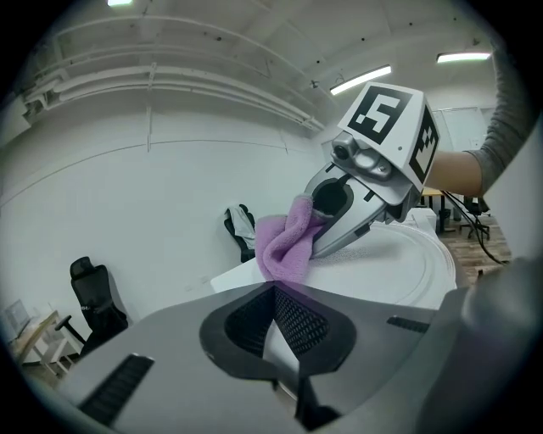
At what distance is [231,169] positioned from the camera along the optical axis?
1.748m

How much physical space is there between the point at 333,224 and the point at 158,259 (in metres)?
1.714

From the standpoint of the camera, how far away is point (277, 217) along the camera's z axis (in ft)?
0.508

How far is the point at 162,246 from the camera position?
3.824 ft

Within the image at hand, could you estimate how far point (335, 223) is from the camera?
0.124 m

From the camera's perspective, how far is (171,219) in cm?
124.8

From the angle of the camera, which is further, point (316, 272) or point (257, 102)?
point (257, 102)

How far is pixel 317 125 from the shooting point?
2.657m

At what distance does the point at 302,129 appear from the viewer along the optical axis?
121.90 inches

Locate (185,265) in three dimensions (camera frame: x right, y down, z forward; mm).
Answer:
(-1032, 560, 1318)

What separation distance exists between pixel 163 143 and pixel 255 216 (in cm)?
162.0

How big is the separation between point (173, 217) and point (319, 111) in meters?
4.195

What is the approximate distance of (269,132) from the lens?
2.299 metres

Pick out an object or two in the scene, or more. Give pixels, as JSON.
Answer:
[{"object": "turntable plate", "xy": [399, 269]}]

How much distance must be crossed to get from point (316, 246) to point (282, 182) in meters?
2.387

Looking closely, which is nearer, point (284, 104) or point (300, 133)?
point (284, 104)

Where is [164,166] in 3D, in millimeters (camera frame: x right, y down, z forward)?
(-1254, -615, 1178)

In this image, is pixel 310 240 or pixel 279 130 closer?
pixel 310 240
